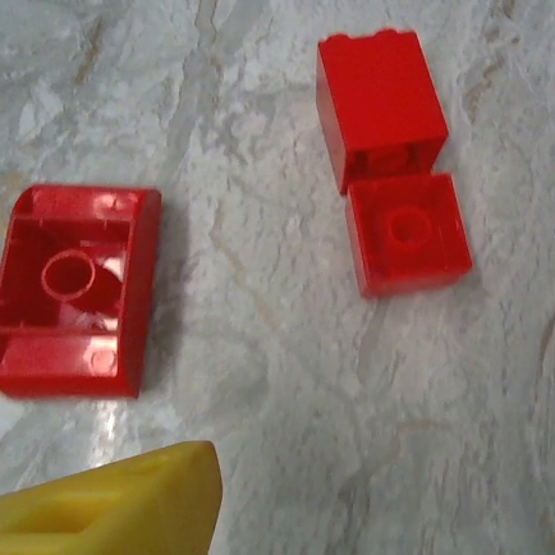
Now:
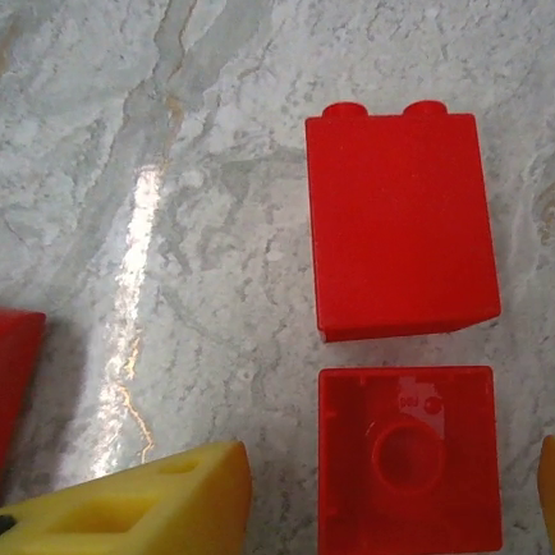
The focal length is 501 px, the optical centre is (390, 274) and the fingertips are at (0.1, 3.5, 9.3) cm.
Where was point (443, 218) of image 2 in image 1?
[407, 87]
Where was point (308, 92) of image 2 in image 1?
[303, 47]
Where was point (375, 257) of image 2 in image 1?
[372, 111]
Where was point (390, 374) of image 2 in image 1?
[391, 181]
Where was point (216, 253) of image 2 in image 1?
[262, 151]
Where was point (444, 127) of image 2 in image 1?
[399, 40]
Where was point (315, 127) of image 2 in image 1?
[323, 46]
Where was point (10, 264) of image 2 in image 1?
[127, 171]
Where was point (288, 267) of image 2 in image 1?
[310, 154]
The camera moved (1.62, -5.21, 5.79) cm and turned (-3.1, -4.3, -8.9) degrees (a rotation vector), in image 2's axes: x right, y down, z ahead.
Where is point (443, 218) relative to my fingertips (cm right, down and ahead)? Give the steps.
In image 1: (407, 87)
Lens distortion: small
Without the rotation = (407, 87) rotated by (3.1, 4.3, 8.9) degrees = (477, 62)
Parallax in y = 62 - 218 = -156 px
Pixels from centre = 62 - 274 = -212 px
Depth = (focal length * move down - pixels from centre * move ahead) / parallax = (501 * (-5.21) - (-212) * 5.79) / (-156) = (-2610.21 - (-1227.48)) / (-156) = -1382.73 / (-156) = 8.9 cm
Right of the camera = (x - centre x) * depth / focal length = (443 - 390) * 8.9 / 501 = 0.9 cm
Down from the camera = (y - centre y) * depth / focal length = (218 - 274) * 8.9 / 501 = -1.0 cm
From the fingertips = (right, down, depth) - fingertips = (0.9, -1.0, 8.9) - (0.1, 3.5, 9.3) = (0.8, -4.5, -0.4) cm
Would the fingertips close on that exact spot? no
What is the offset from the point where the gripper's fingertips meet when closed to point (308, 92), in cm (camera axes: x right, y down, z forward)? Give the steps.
In image 1: (303, 47)
Lens distortion: small
Without the rotation = (303, 47) rotated by (3.1, 4.3, 8.9) degrees = (378, 7)
Parallax in y = 7 - 92 = -85 px
Pixels from centre = 7 - 274 = -267 px
Depth = (focal length * move down - pixels from centre * move ahead) / parallax = (501 * (-5.21) - (-267) * 5.79) / (-85) = (-2610.21 - (-1545.93)) / (-85) = -1064.28 / (-85) = 12.5 cm
Right of the camera = (x - centre x) * depth / focal length = (308 - 390) * 12.5 / 501 = -2.0 cm
Down from the camera = (y - centre y) * depth / focal length = (92 - 274) * 12.5 / 501 = -4.5 cm
From the fingertips = (right, down, depth) - fingertips = (-2.0, -4.5, 12.5) - (0.1, 3.5, 9.3) = (-2.1, -8.0, 3.2) cm
Would the fingertips close on that exact spot? no
